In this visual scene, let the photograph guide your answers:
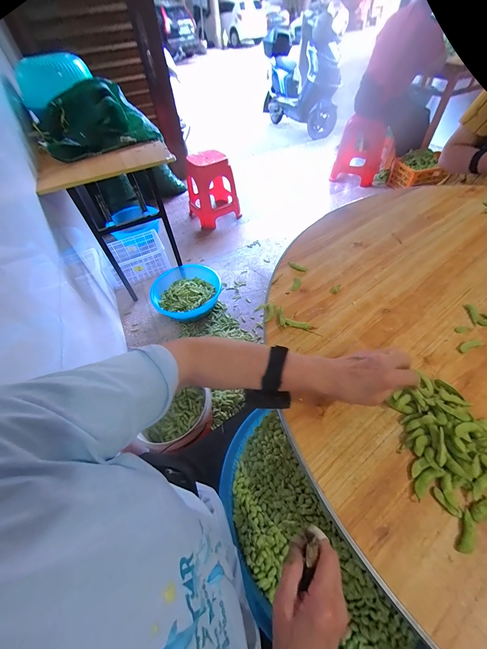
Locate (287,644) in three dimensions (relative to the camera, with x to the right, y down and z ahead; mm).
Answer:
(42, 305, 240)

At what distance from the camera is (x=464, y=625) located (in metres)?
0.27

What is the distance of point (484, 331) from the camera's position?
0.48 meters

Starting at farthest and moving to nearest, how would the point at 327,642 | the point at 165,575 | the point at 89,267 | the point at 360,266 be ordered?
the point at 89,267, the point at 360,266, the point at 327,642, the point at 165,575

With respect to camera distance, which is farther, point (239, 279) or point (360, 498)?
point (239, 279)

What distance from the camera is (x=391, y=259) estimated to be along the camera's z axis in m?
0.63

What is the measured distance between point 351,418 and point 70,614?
37.5cm

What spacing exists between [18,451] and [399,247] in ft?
2.61

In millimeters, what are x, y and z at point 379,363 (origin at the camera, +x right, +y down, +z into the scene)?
(181, 52, 335)

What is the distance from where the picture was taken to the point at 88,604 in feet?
0.52

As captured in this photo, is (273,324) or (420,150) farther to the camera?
(420,150)

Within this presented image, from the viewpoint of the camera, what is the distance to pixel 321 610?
24.4cm

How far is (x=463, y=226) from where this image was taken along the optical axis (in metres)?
0.69

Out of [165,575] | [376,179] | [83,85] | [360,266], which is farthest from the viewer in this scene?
[376,179]

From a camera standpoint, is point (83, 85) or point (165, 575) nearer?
point (165, 575)

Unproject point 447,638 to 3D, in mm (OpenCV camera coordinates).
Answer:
(213, 327, 262)

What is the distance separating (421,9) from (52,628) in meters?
3.09

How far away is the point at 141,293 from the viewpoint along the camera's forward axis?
1.76 meters

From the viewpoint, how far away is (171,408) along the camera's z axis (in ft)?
3.21

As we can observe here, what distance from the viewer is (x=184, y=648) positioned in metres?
0.19

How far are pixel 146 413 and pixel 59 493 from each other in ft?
0.33

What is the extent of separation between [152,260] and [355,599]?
1825 millimetres

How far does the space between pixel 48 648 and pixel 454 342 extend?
0.62 m
